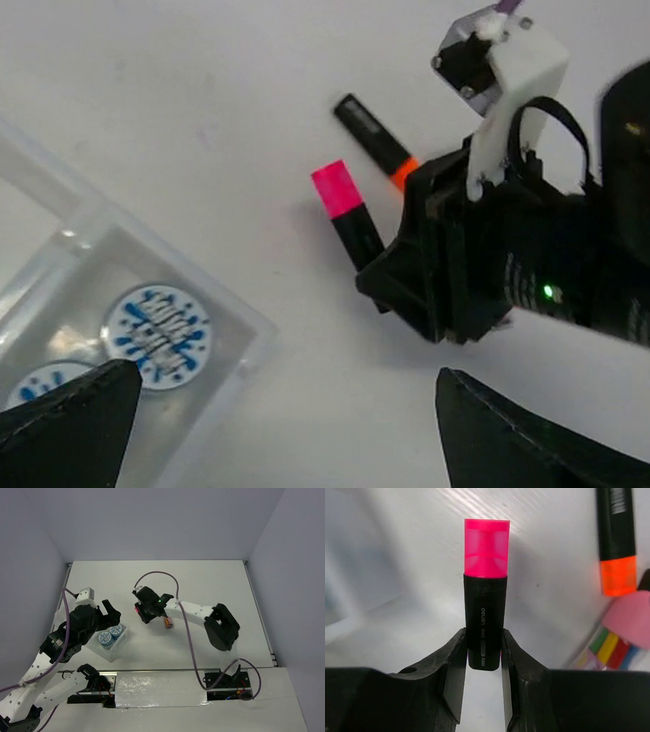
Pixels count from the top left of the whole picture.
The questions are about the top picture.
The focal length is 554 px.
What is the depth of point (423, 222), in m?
0.27
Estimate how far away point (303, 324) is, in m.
0.42
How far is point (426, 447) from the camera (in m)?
0.44
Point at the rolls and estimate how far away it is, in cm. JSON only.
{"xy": [155, 324], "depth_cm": 30.6}
